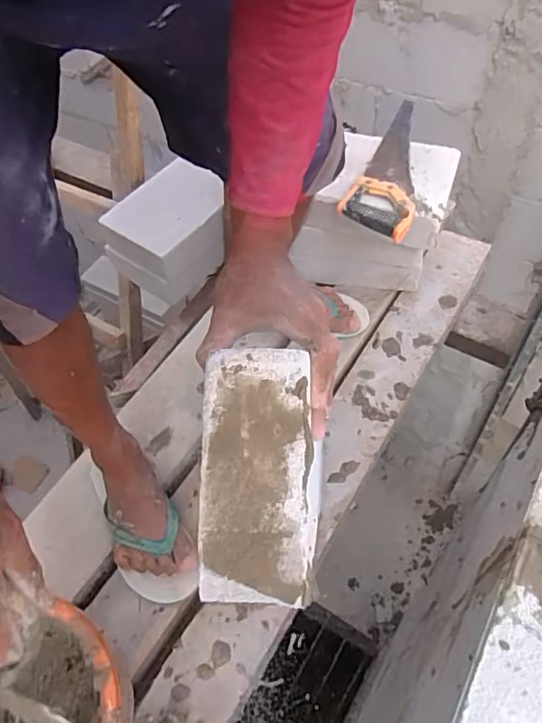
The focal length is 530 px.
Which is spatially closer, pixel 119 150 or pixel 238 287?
pixel 238 287

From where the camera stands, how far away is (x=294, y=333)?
39.7 centimetres

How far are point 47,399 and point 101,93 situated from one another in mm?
870

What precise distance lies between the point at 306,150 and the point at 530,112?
1128mm

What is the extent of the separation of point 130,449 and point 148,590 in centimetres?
20.0

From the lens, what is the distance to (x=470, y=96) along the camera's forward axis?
1.325 m

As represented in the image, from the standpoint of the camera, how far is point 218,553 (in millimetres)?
358

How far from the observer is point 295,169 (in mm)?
435

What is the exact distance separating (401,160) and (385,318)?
11.57 inches

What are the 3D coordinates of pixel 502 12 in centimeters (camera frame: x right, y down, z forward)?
(50.5, -76.3, 115.7)

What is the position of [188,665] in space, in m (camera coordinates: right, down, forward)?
(-0.111, 0.408, 0.712)

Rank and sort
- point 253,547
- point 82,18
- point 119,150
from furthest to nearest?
point 119,150 > point 82,18 > point 253,547

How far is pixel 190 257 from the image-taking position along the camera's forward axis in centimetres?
118.4

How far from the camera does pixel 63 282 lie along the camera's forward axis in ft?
1.904

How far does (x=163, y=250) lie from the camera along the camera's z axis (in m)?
1.086

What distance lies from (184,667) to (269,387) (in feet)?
1.758

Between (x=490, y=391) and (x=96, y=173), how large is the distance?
1.598 metres

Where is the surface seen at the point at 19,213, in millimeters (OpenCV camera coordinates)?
(-237, -139, 499)

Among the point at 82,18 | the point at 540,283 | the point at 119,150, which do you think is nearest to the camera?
the point at 82,18

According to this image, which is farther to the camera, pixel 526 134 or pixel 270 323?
pixel 526 134

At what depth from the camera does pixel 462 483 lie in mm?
2543

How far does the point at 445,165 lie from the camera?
3.077 feet

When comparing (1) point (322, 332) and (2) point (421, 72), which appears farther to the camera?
(2) point (421, 72)
